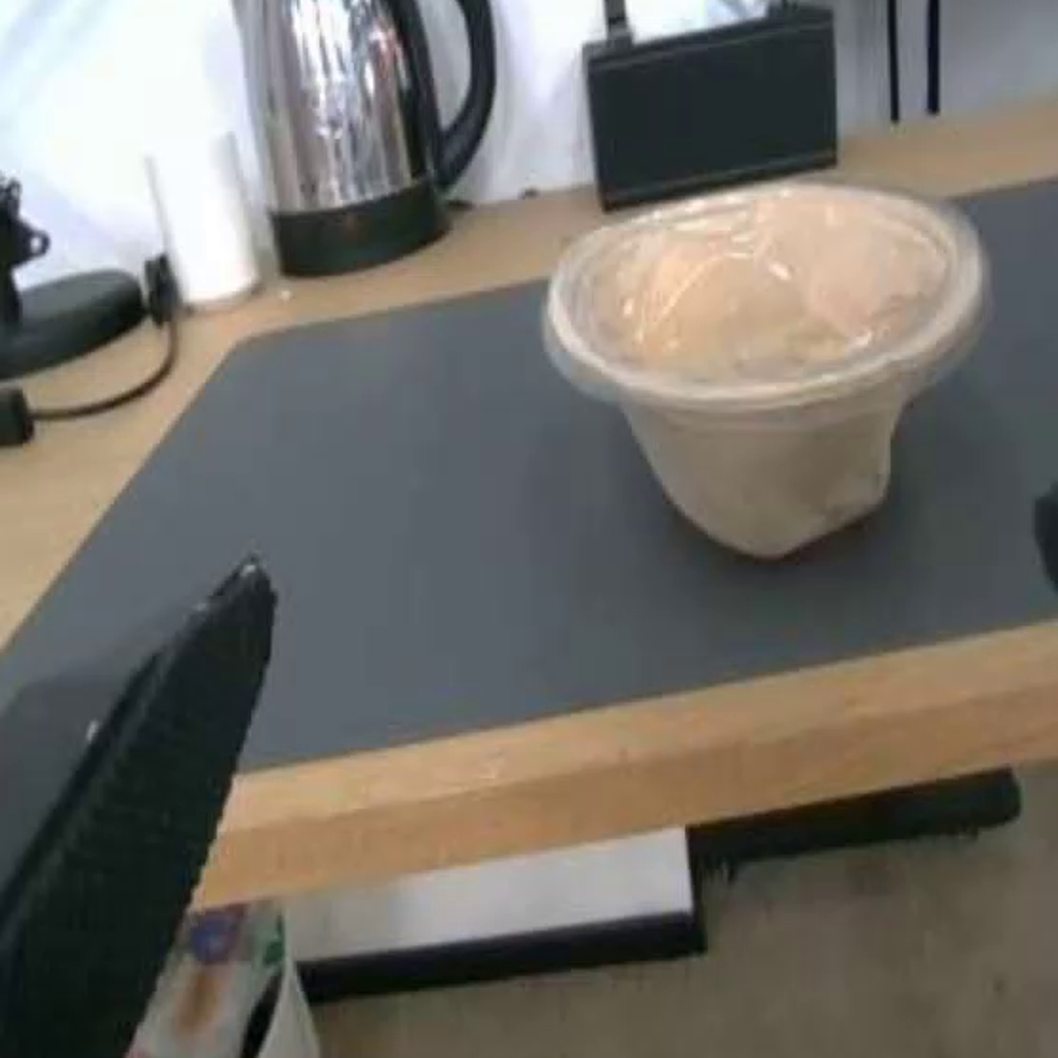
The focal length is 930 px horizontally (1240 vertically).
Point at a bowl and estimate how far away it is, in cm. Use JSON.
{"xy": [764, 328], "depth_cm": 38.6}
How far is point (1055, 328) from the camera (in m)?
0.408
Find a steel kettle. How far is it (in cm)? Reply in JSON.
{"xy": [358, 147], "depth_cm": 71.2}
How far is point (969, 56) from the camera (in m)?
2.807
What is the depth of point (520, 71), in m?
0.840
